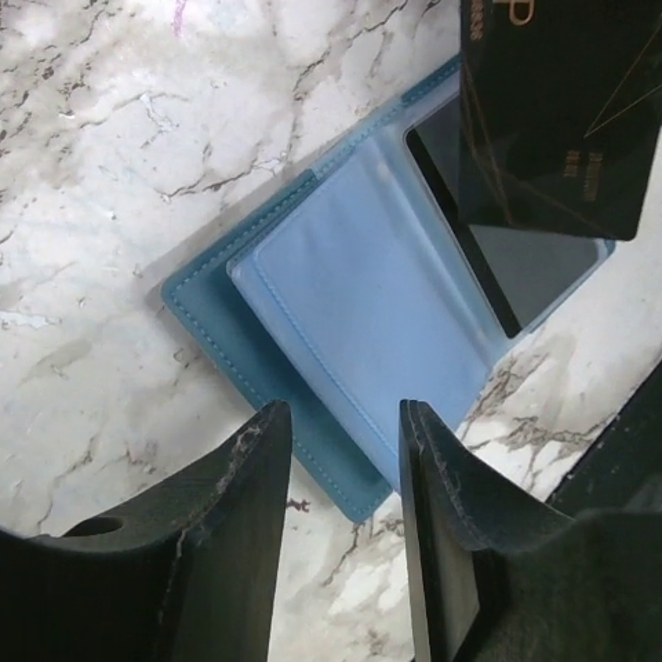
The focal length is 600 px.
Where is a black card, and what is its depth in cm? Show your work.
Location: (567, 65)
Endpoints: (462, 116), (661, 120)
Apparent size = √((661 - 462)² + (120 - 116)²) = 199 px
Physical size ≈ 5.2 cm
Depth = focal length × physical size / apparent size = 600 × 5.2 / 199 = 15.7 cm
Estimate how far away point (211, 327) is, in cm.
16.9
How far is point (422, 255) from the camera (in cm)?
20.0
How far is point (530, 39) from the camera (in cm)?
15.0
